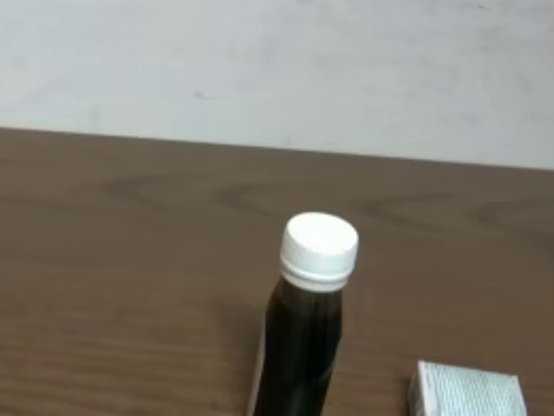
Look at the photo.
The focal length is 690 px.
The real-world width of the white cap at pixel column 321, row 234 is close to 28 millimetres.
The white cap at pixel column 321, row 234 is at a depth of 271 millimetres.
